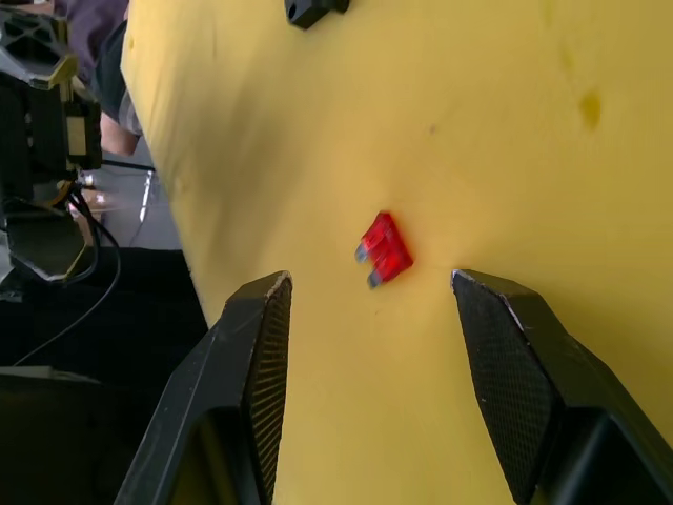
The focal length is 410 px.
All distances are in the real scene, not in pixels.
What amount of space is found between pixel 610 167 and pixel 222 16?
23.2 cm

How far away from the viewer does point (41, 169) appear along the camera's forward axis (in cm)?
19.3

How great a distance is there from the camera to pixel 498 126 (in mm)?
98

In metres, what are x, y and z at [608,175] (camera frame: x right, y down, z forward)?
(0.053, -0.014, 0.080)

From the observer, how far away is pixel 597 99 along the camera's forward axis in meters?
0.082

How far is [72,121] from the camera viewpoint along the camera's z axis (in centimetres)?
18.9

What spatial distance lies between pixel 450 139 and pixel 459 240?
0.088 feet

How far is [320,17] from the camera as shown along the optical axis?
0.520 ft

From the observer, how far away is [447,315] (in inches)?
4.16

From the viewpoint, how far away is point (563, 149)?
86 millimetres

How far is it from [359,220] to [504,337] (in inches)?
2.80

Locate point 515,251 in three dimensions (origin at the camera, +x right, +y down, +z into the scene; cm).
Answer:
(4.1, 0.1, 9.3)

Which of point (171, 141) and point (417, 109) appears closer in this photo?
point (417, 109)

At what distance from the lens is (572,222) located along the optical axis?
0.274ft

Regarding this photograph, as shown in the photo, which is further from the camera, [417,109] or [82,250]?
[82,250]

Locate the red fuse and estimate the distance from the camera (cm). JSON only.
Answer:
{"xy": [384, 249], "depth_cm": 12.4}

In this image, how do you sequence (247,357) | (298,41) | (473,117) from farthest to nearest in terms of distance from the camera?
(298,41), (473,117), (247,357)

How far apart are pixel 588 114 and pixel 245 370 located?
3.23 inches
